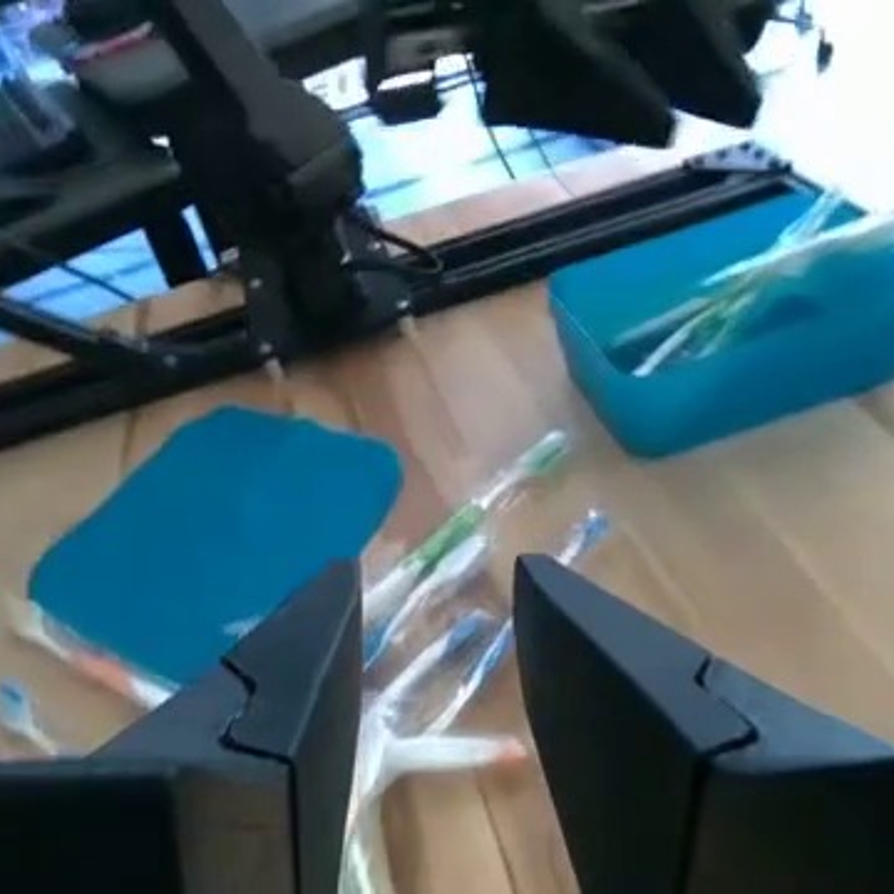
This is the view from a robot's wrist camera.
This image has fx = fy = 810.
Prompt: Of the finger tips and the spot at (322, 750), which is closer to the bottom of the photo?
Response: the spot at (322, 750)

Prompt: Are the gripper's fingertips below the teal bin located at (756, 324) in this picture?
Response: yes

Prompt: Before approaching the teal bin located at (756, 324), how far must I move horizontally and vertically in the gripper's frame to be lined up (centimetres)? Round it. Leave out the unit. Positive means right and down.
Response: (20, 4)

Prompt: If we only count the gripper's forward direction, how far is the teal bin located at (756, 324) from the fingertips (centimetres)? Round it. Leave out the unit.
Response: 34

